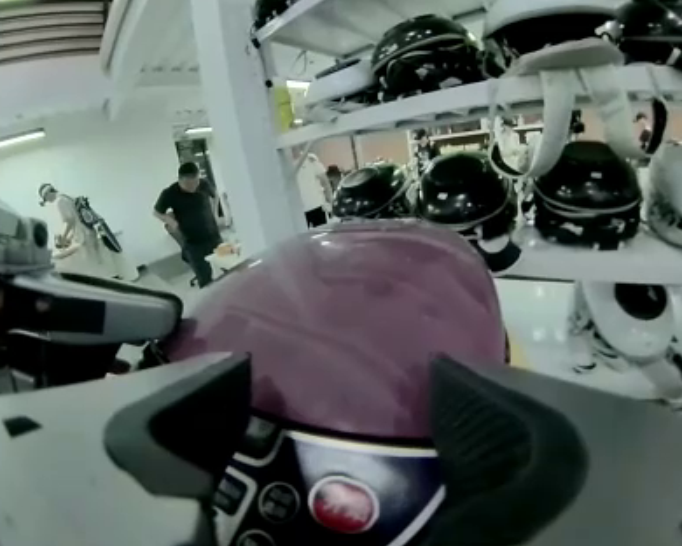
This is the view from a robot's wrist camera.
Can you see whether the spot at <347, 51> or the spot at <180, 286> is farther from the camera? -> the spot at <180, 286>
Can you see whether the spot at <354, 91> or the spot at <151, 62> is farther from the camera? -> the spot at <151, 62>
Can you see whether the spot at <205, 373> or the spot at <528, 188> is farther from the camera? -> the spot at <528, 188>
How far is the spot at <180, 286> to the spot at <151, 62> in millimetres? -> about 2790 mm
